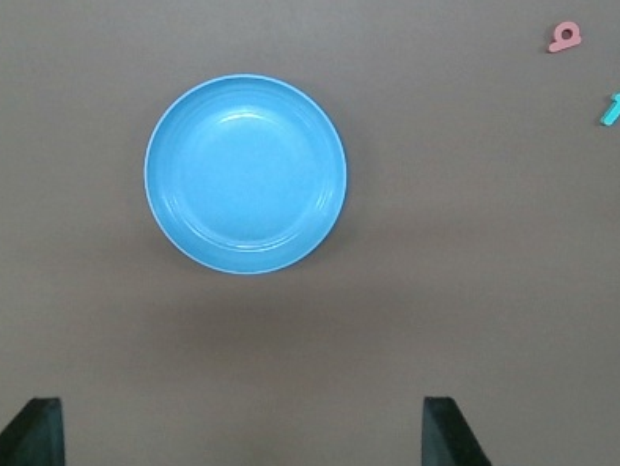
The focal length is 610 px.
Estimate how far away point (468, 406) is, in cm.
65.8
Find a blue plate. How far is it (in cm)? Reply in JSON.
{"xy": [244, 156], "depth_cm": 61.1}
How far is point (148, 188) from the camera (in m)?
0.60
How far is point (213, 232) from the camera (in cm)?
61.9
